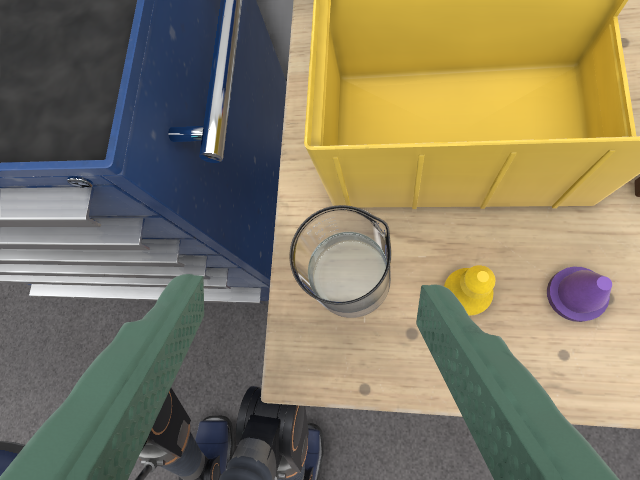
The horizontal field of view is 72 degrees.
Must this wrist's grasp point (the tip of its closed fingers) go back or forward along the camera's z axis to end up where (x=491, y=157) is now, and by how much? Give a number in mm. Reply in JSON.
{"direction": "forward", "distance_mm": 126}

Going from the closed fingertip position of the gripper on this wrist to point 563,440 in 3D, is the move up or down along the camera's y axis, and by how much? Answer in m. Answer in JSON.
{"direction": "down", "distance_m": 0.018}

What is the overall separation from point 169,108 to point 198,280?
38.0 centimetres

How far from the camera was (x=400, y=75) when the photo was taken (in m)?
0.44

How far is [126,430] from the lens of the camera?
0.09 m

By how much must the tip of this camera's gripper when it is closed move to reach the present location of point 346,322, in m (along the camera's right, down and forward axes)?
(0.026, 0.049, 0.216)

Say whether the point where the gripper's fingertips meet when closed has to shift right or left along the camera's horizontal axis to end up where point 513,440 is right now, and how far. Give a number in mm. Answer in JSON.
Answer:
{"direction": "right", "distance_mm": 44}

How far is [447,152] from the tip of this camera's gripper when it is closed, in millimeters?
170

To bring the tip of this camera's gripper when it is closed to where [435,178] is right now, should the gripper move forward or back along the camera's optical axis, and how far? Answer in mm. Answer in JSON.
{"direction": "forward", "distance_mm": 165}

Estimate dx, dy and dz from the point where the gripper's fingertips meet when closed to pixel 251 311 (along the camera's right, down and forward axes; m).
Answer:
(-0.204, 0.194, 1.161)

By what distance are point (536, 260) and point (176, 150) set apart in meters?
0.39

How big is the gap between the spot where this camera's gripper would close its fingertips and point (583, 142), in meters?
0.21

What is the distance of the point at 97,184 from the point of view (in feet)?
1.40

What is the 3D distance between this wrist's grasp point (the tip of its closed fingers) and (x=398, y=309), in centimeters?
22.7

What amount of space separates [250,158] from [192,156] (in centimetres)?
22.3

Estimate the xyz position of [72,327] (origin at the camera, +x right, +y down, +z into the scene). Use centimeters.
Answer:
(-79.3, 28.1, 140.7)

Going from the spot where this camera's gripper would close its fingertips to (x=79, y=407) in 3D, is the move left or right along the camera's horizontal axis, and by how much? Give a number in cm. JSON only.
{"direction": "left", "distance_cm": 4.7}

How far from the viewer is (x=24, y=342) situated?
1419 millimetres

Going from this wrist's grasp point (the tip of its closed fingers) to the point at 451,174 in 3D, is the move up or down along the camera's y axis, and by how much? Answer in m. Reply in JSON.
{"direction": "up", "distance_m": 0.071}

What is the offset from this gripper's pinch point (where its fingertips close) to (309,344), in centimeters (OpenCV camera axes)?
(-0.6, 6.8, 21.6)
